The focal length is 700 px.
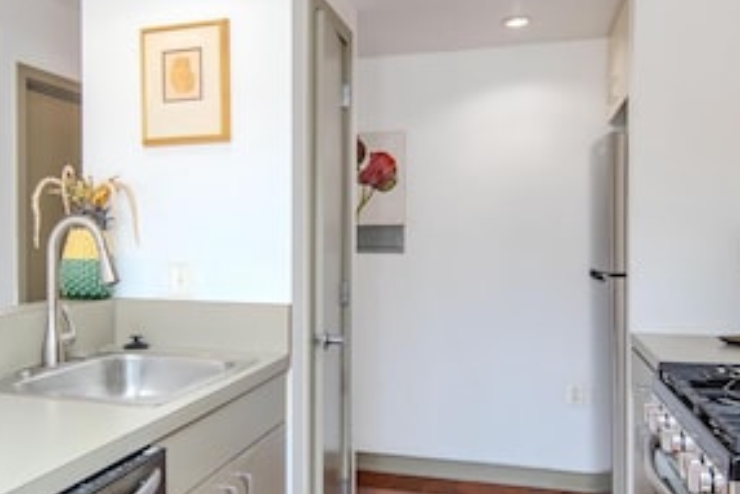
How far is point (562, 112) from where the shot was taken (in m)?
3.69

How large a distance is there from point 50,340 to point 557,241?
2.62 metres

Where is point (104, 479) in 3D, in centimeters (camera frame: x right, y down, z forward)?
(-47, 41, 117)

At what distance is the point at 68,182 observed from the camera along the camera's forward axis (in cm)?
216

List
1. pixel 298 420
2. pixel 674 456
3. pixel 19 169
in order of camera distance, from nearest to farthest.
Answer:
pixel 674 456 → pixel 298 420 → pixel 19 169

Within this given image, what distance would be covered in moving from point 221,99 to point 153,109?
248mm

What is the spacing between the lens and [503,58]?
3744mm

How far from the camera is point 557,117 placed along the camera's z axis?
369 cm

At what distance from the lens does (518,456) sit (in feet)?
12.2

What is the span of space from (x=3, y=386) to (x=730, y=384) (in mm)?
1770

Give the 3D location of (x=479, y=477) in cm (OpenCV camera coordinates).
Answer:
(56, 122, 376)

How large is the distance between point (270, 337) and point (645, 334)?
139 cm

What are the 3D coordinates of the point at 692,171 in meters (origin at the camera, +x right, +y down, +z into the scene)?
(1.14, -0.27, 2.66)

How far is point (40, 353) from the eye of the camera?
6.18ft

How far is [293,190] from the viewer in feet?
7.13

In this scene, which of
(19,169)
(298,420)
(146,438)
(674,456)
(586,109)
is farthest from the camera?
(586,109)

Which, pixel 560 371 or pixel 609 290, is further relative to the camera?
pixel 560 371

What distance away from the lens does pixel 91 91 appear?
7.58 feet

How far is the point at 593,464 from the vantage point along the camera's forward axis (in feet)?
12.0

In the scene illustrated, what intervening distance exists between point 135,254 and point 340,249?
0.79 metres

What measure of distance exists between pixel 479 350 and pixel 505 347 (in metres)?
0.13

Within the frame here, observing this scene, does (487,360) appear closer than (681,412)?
No

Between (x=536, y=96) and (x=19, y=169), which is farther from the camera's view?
(x=536, y=96)
